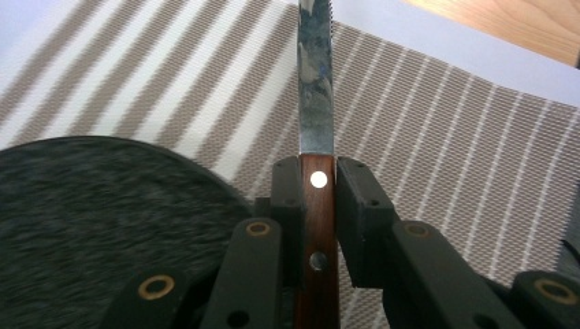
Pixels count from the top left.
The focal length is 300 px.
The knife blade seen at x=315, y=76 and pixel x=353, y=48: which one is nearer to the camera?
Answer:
the knife blade seen at x=315, y=76
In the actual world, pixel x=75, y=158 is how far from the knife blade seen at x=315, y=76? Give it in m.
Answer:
0.109 metres
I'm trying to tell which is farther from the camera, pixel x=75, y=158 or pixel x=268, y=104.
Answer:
pixel x=268, y=104
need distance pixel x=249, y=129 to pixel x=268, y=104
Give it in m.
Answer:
0.017 metres
